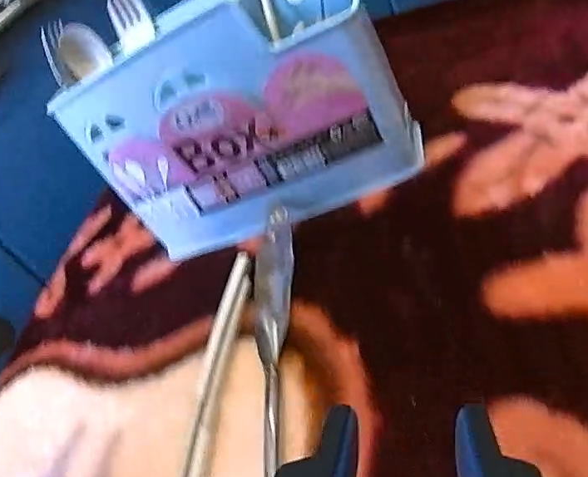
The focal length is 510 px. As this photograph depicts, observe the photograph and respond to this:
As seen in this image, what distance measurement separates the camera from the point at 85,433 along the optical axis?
27.3 centimetres

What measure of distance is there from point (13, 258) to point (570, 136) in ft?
2.416

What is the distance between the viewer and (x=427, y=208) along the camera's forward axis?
25.4cm

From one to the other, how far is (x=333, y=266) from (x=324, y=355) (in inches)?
2.07

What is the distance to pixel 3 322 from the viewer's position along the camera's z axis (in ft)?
0.673

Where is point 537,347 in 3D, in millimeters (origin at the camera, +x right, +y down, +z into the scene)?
(90, 40, 171)

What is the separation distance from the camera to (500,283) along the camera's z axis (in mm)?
199

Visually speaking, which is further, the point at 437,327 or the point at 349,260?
the point at 349,260

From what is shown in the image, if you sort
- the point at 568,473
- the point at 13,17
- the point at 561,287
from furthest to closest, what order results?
the point at 13,17, the point at 561,287, the point at 568,473

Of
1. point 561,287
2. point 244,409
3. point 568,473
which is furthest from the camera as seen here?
point 244,409

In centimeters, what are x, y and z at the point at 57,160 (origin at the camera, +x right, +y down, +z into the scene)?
(-35.7, -12.0, 70.2)

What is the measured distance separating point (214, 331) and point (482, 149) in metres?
0.175

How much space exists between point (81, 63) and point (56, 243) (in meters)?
0.491

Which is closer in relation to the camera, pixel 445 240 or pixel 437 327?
pixel 437 327

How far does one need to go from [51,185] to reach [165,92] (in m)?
0.532

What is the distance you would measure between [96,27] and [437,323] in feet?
2.270

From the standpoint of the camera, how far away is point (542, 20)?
0.349 meters

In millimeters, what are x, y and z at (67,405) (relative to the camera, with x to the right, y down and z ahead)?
(-153, 102, 299)

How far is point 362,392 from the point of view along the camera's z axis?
0.199m

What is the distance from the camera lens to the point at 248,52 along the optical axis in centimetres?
24.5

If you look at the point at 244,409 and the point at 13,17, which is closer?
the point at 244,409

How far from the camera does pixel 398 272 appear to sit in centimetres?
23.3

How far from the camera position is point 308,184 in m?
0.298
